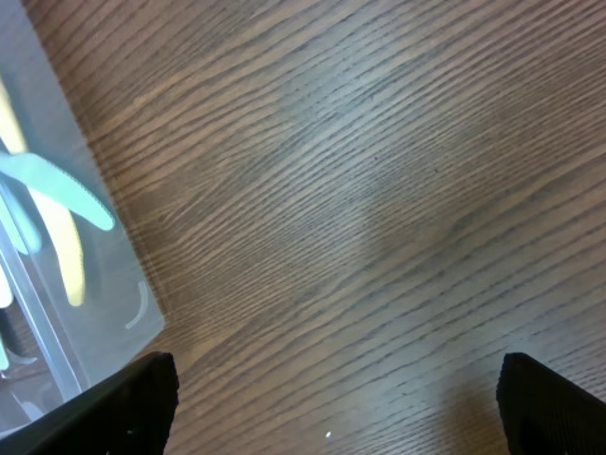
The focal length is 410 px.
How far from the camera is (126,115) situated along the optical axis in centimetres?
27.7

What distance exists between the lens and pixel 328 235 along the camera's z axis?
0.844ft

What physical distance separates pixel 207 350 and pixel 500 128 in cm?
23.9

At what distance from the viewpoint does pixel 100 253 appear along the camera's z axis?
29.6cm

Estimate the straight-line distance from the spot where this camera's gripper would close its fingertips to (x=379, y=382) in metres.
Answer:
0.190

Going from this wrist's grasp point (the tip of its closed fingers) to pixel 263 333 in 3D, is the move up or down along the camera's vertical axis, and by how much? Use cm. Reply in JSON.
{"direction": "down", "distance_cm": 3.7}

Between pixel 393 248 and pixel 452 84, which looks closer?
pixel 452 84

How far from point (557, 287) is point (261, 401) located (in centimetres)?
20.7

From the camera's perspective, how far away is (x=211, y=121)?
0.263 m

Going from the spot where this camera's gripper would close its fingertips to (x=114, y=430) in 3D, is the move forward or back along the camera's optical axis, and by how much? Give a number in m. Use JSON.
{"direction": "back", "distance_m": 0.021}

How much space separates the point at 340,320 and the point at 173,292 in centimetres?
11.9

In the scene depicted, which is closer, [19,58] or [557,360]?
[557,360]

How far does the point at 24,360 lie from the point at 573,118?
42.2 cm

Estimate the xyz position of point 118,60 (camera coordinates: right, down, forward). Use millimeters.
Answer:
(-119, -108, 272)

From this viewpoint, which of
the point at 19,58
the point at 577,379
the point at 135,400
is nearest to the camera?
the point at 135,400

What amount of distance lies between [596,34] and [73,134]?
12.74 inches

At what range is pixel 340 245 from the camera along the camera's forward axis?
0.257m

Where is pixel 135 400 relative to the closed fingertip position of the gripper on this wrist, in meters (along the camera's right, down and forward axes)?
(-0.038, -0.002, -0.015)

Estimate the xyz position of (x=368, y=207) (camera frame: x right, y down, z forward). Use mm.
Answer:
(40, -12, 248)

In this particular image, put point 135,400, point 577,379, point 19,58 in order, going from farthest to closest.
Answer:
1. point 19,58
2. point 577,379
3. point 135,400

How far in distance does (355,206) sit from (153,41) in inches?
6.48

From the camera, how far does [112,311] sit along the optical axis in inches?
12.14

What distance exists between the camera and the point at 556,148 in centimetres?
21.6

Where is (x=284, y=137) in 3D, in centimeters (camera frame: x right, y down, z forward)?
(-1.1, -5.5, 25.3)

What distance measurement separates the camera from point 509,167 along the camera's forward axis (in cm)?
22.4

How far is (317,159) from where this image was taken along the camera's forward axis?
0.251 metres
